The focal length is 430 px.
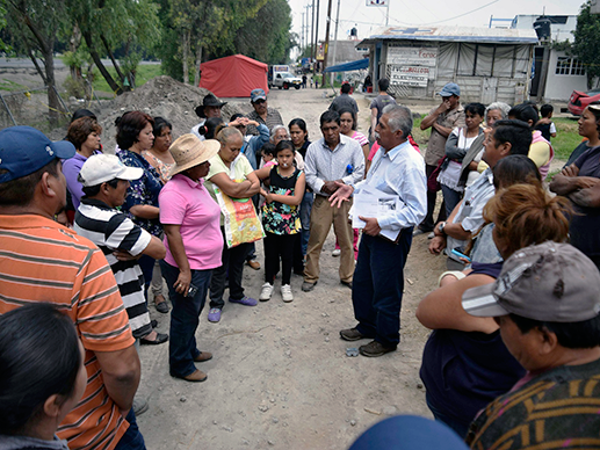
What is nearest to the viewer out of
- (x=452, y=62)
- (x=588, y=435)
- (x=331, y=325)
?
(x=588, y=435)

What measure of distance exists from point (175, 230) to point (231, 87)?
26.4 metres

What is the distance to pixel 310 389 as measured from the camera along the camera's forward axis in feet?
11.6

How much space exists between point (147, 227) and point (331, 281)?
2601 millimetres

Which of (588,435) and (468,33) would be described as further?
(468,33)

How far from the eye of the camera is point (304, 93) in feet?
115

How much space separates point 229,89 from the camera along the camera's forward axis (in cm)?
2772

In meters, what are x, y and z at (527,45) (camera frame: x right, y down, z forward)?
(11.93, -9.41, 22.78)

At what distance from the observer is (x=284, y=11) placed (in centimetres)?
3423

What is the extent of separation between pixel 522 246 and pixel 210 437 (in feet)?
7.97

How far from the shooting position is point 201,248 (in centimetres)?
336

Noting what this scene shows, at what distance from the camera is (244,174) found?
14.6 ft

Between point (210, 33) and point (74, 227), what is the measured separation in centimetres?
2554

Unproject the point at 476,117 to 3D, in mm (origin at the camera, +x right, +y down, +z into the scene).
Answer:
(2228, -1358, 5469)

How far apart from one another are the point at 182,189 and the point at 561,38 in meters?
30.4

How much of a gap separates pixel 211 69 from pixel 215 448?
91.4 ft

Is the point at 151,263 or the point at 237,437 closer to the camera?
the point at 237,437

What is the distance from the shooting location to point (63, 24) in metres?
15.1

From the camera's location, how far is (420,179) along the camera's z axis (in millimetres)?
3589

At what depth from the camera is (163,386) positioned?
3.49 metres

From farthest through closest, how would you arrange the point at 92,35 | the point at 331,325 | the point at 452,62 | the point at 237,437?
the point at 452,62
the point at 92,35
the point at 331,325
the point at 237,437

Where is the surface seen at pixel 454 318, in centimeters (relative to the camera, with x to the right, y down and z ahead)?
(65, 40, 183)

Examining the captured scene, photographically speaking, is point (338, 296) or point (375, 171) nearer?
point (375, 171)
